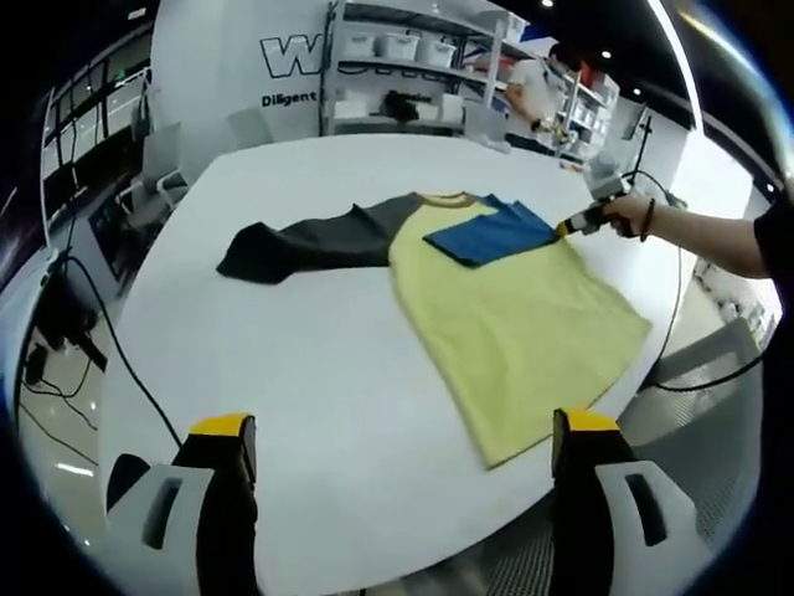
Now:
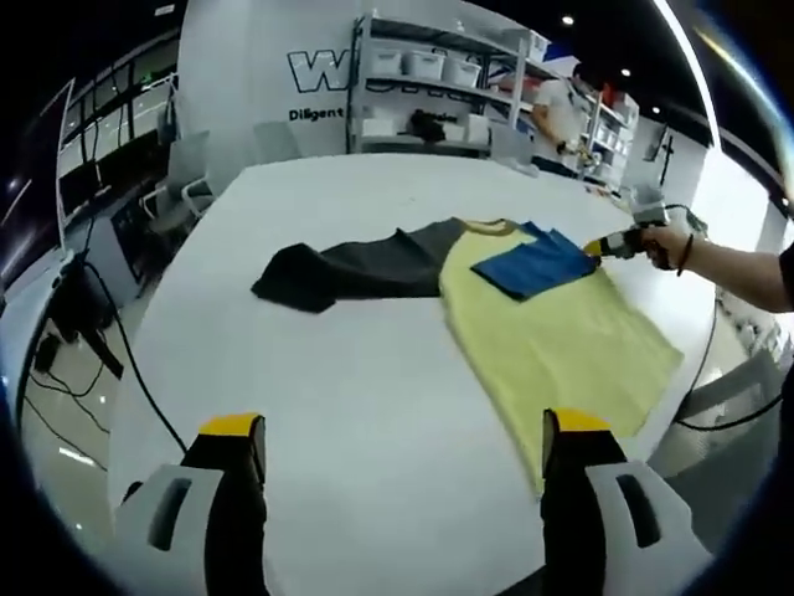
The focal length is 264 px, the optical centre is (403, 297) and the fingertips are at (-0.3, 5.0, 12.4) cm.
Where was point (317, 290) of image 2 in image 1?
[274, 265]
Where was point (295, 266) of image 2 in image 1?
[254, 244]
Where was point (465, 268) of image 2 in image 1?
[418, 239]
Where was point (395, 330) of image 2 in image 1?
[345, 299]
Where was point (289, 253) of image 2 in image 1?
[249, 233]
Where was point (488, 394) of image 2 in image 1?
[433, 358]
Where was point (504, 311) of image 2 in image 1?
[453, 278]
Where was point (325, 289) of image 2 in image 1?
[282, 264]
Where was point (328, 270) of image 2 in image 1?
[285, 246]
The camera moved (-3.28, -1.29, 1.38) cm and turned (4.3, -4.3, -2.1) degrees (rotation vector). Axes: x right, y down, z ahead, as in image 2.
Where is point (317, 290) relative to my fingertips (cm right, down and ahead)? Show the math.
Match in image 1: (274, 265)
Lens distortion: too large to triangulate
Depth ≈ 28.3 cm
Right of the camera ≈ -9.6 cm
Down from the camera ≈ -0.8 cm
From the fingertips = (right, down, depth) - fingertips = (-9.6, -0.8, 28.3) - (-0.3, 5.0, 12.4) = (-9.3, -5.8, 15.9) cm
Between the fingers? no
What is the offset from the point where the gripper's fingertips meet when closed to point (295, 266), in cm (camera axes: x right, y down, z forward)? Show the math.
Match in image 1: (254, 244)
Lens distortion: too large to triangulate
Depth ≈ 28.2 cm
Right of the camera ≈ -12.2 cm
Down from the camera ≈ -3.5 cm
From the fingertips = (right, down, depth) - fingertips = (-12.2, -3.5, 28.2) - (-0.3, 5.0, 12.4) = (-11.9, -8.5, 15.8) cm
Between the fingers? no
